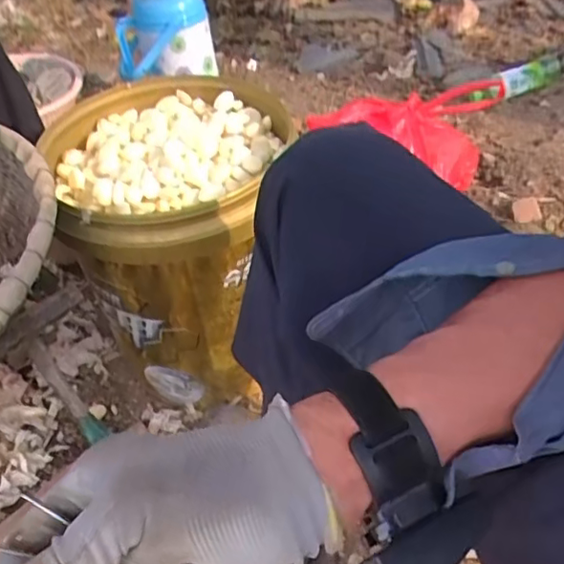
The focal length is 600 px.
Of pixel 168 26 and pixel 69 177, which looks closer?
pixel 69 177

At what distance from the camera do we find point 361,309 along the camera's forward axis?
36.7cm

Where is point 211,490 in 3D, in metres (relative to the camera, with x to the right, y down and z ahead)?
(-0.029, 0.085, 0.245)

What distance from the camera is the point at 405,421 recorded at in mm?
273

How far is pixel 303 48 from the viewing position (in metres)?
1.99

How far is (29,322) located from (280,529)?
0.45 metres

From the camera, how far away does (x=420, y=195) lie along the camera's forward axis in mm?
399

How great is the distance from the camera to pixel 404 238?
0.40 meters

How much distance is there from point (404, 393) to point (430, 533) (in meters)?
0.07

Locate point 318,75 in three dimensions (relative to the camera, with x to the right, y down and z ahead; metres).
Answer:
(0.113, -0.631, 1.838)

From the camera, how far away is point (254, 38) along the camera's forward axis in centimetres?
201.2

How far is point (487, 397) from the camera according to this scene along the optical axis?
27.8 centimetres

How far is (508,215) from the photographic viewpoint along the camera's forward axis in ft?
3.72

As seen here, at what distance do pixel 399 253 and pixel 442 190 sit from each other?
0.164ft

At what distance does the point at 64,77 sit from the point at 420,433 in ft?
4.70

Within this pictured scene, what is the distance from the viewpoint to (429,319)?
353 mm

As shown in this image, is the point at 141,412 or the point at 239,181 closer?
the point at 239,181

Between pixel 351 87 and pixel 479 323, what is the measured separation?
1.63 meters

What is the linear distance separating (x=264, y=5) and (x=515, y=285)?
6.893 ft

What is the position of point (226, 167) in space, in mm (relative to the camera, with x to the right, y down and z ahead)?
(-66, -134, 705)

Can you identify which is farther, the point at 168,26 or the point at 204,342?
the point at 168,26

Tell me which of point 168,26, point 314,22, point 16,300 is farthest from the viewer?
point 314,22

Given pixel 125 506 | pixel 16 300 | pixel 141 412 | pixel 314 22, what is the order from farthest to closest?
pixel 314 22 > pixel 141 412 > pixel 16 300 > pixel 125 506
